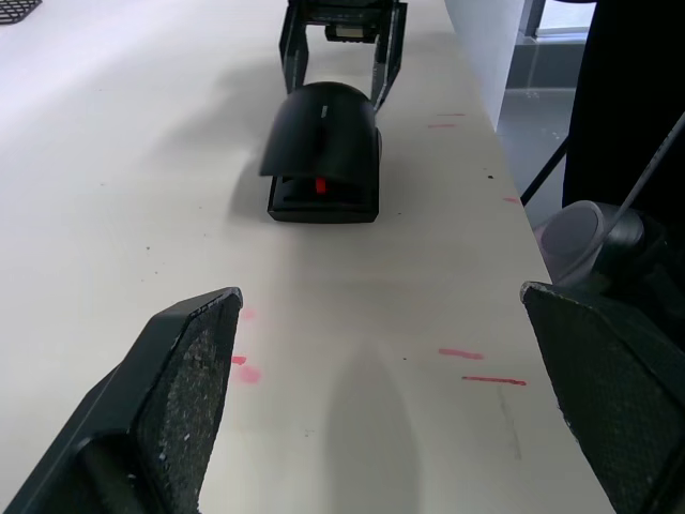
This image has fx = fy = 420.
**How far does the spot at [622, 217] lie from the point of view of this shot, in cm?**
37.7

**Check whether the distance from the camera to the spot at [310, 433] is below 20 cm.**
Yep

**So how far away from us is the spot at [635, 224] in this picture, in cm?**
36.6

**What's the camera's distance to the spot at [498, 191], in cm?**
25.1

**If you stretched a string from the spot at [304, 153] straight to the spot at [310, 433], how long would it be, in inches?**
5.1

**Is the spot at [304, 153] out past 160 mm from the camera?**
Yep

